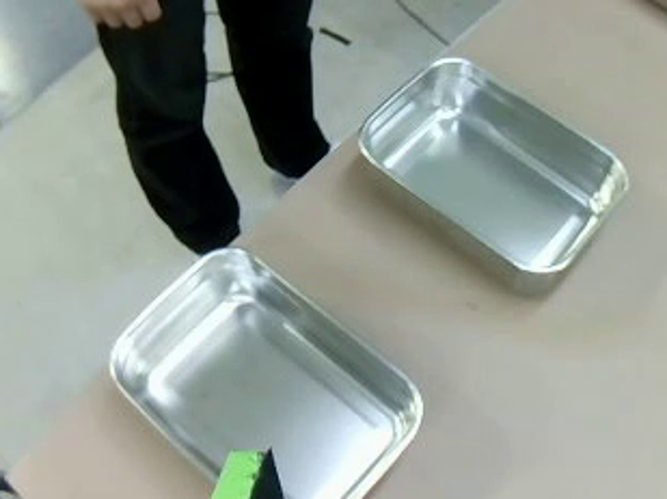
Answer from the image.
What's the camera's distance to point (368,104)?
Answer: 180.3 centimetres
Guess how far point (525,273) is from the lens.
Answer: 52.2 centimetres
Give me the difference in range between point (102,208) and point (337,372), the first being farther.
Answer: 117.6 centimetres
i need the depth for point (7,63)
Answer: 192.7 centimetres
